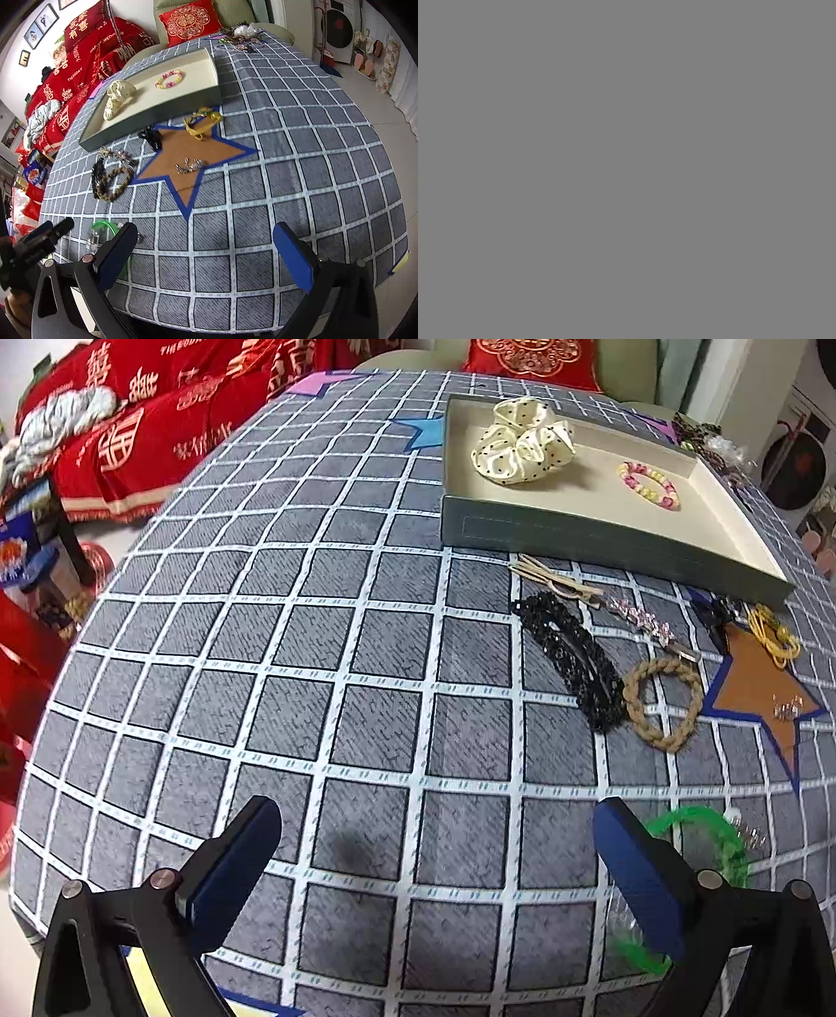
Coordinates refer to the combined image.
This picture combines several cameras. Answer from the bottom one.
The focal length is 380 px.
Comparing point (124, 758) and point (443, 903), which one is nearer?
point (443, 903)

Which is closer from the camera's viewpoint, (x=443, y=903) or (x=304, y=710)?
(x=443, y=903)

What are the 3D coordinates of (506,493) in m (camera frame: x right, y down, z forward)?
(0.062, -0.132, 0.240)

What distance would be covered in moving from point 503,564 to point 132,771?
227mm

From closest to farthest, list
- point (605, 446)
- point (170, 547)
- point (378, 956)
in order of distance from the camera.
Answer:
point (378, 956), point (170, 547), point (605, 446)

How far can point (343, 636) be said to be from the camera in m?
0.18

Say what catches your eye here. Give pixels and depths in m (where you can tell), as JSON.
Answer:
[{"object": "black beaded clip", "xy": [572, 657], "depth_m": 0.169}, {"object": "braided rope ring", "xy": [664, 701]}, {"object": "cream dotted scrunchie", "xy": [520, 440], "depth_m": 0.235}, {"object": "shallow cream tray", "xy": [735, 519], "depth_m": 0.242}, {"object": "green bangle", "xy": [706, 842]}, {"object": "pink-yellow bead bracelet", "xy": [648, 483]}]

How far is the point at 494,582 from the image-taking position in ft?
0.64

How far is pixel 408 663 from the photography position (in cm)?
17.0

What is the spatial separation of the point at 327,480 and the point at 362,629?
0.15 metres

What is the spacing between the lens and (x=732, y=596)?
0.20m

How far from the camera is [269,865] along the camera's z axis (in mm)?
124

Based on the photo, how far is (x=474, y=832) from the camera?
132 millimetres

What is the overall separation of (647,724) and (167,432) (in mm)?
1391

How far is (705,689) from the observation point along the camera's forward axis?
0.17 metres

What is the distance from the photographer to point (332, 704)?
6.29 inches

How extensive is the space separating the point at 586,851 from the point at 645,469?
1.164ft

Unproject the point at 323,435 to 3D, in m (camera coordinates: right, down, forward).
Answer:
(-0.094, -0.235, 0.301)
